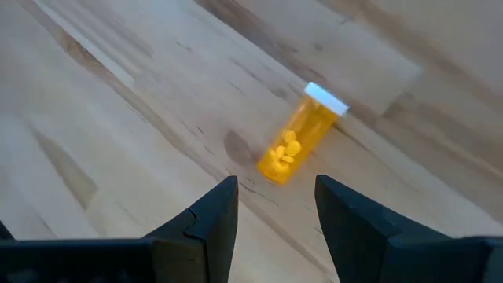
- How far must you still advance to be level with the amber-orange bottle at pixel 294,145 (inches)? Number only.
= 2.2
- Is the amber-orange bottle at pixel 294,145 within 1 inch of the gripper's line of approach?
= yep
